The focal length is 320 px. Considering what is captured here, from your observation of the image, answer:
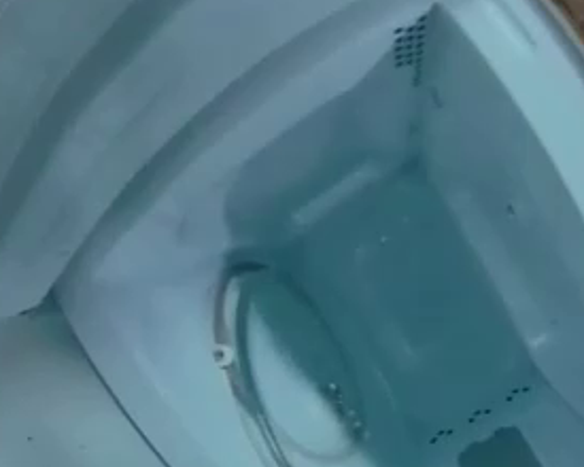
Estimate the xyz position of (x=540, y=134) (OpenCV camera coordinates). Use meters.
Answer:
(0.073, -0.035, 0.081)

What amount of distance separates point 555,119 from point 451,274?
25.4 cm

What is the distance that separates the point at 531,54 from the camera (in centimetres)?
8.3

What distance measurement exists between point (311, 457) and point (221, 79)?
220mm

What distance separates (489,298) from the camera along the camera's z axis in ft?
0.941

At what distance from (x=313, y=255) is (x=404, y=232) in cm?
10.2

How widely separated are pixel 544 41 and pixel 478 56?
0.023 meters

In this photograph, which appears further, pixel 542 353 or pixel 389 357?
pixel 389 357

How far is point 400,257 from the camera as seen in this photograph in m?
0.326

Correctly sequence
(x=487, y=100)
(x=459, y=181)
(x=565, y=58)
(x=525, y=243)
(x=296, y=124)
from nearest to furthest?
(x=565, y=58) < (x=487, y=100) < (x=296, y=124) < (x=525, y=243) < (x=459, y=181)

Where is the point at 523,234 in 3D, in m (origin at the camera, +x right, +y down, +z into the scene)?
(0.167, -0.007, 0.198)

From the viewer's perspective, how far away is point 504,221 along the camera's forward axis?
0.728 ft

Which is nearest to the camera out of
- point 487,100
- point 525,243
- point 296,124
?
point 487,100

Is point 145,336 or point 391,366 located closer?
point 145,336

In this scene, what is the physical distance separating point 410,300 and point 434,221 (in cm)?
8.8

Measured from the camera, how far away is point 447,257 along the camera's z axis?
307mm

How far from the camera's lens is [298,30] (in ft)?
0.323

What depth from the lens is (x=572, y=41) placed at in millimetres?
78

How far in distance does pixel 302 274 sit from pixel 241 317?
0.134 m

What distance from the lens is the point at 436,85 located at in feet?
0.483

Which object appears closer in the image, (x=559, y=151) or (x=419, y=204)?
(x=559, y=151)

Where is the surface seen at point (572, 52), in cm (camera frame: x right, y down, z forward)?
(8.4, -6.7, 7.7)

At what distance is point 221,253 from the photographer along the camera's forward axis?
248 mm
